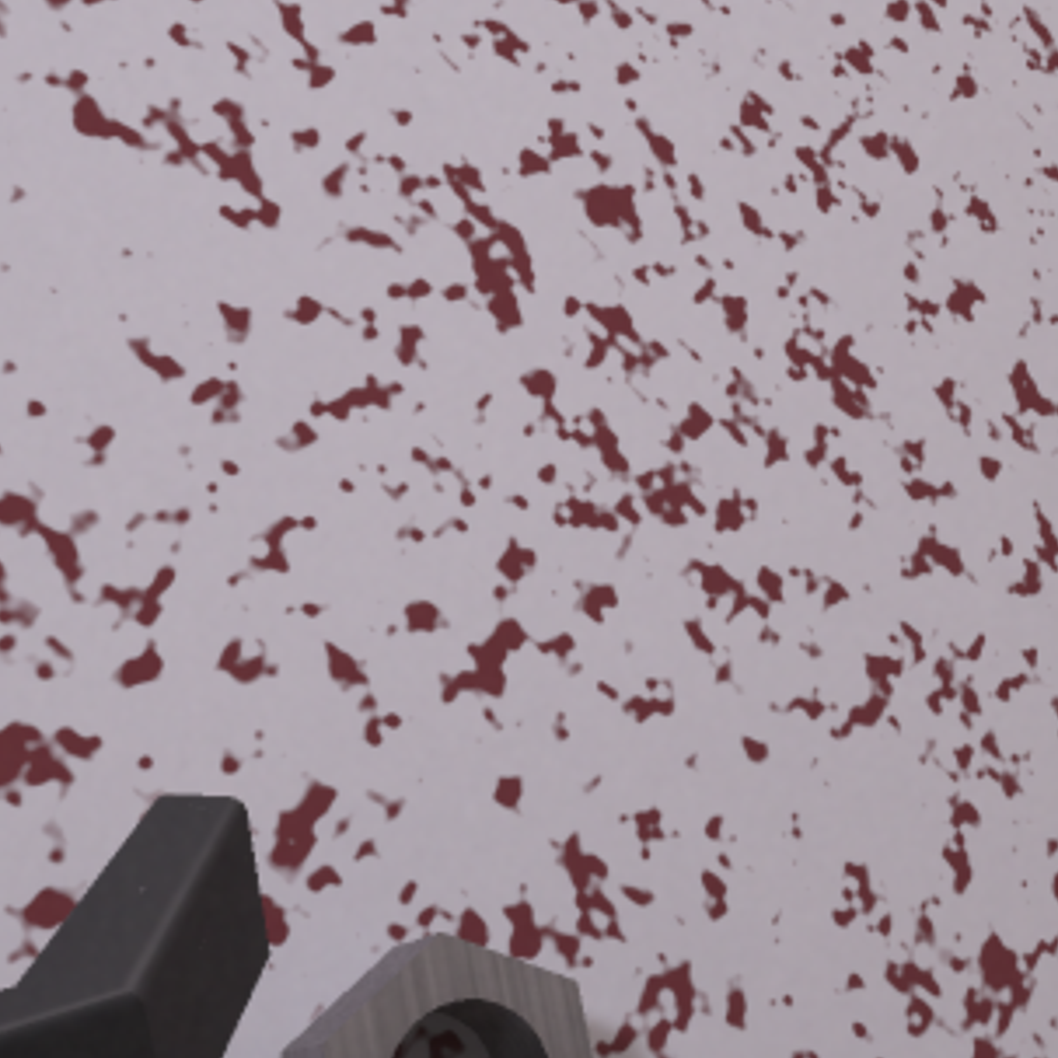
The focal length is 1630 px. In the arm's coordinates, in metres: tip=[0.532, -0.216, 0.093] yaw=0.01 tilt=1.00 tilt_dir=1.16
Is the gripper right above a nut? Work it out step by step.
Nut: at (518, 1049)
Going straight down, the gripper lands at: (494, 979)
Offset right in the picture ~ 0.008 m
Offset up in the picture ~ -0.007 m
Picture right, in the arm's axes = (cos(yaw), sin(yaw)) = (cos(0.01), sin(0.01)) = (1.000, 0.010)
Picture up, in the arm's axes = (-sin(yaw), cos(yaw)) = (-0.010, 1.000)
Move = offset right * picture right + offset up * picture up = 0.008 * (1.000, 0.010) + (-0.007) * (-0.010, 1.000) = (0.008, -0.007) m
Target = tip + move = (0.532, -0.216) + (0.008, -0.007) = (0.540, -0.223) m
Length of the move = sqrt(0.008**2 + (-0.007)**2) = 0.011 m
Lined up (within 0.02 m)? 0.011 < 0.02, so yes
